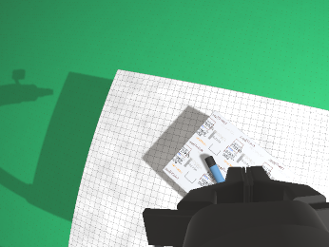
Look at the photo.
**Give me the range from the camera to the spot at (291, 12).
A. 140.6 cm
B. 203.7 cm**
A. 140.6 cm

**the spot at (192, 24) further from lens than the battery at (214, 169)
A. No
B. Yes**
B. Yes

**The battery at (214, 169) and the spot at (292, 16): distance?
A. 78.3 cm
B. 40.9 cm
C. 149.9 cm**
C. 149.9 cm

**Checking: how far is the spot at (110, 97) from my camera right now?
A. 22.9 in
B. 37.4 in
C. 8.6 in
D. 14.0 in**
A. 22.9 in

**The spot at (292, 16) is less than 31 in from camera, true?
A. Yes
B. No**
B. No

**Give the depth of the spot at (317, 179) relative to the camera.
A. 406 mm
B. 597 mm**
A. 406 mm

